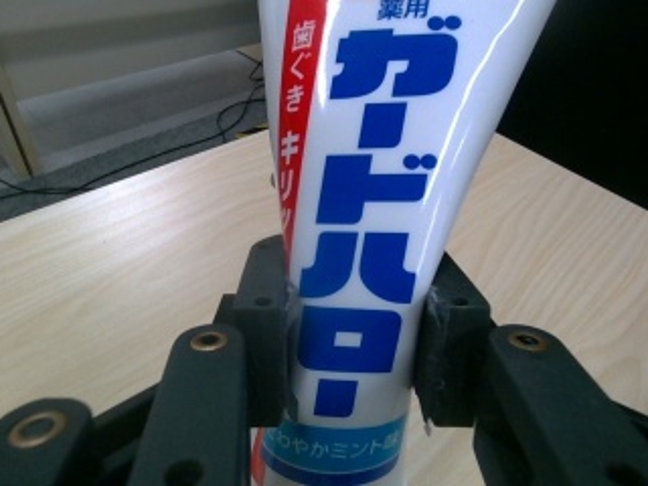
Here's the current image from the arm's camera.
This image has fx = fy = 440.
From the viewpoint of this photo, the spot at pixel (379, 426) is 8.8 cm away.
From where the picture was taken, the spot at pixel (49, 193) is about 133.5 cm away.
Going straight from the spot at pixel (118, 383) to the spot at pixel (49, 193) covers 135.0 cm.
